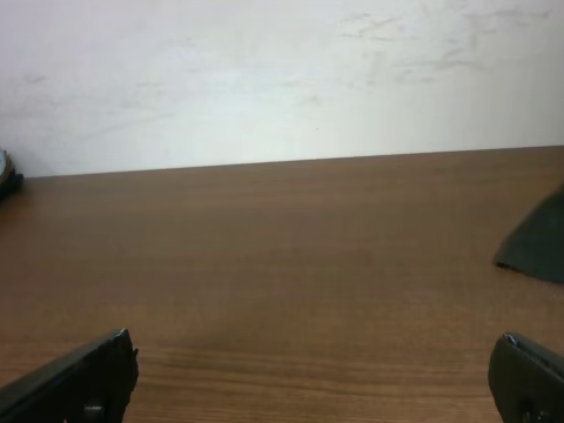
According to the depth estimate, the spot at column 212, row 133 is 0.642 metres from the camera.
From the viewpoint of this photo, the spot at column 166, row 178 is 0.655 metres away.
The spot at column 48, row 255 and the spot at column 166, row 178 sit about 0.215 metres from each other.
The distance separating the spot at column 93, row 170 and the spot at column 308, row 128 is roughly 0.410 metres.
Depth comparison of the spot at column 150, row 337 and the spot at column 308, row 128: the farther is the spot at column 308, row 128.
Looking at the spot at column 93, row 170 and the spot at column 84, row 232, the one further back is the spot at column 93, row 170.
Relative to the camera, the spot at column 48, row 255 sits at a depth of 0.500 metres.
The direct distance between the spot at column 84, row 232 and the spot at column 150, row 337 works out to 0.255 metres.
